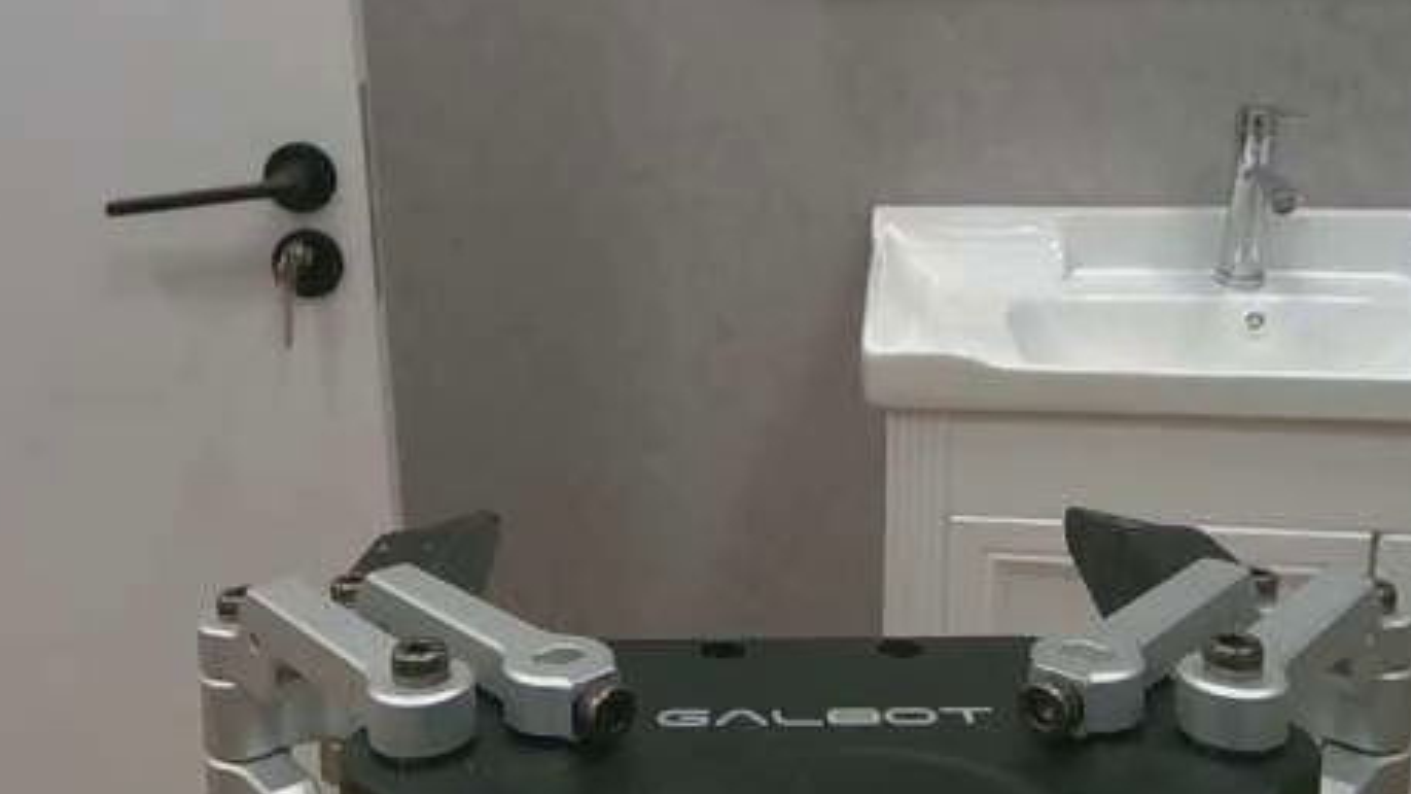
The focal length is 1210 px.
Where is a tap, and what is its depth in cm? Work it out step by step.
Location: (1261, 193)
Endpoints: (1248, 288), (1276, 111)
Span in pixels = √((1276 - 1248)² + (288 - 111)²) = 179 px
Real span ≈ 18.9 cm
Depth = focal length · real span / span in pixels = 1210 · 18.9 / 179 = 127.8 cm
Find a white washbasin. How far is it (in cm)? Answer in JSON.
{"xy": [1390, 316], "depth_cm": 121.0}
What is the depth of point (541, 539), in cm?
154.8
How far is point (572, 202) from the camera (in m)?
1.441
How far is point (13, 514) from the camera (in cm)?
94.3
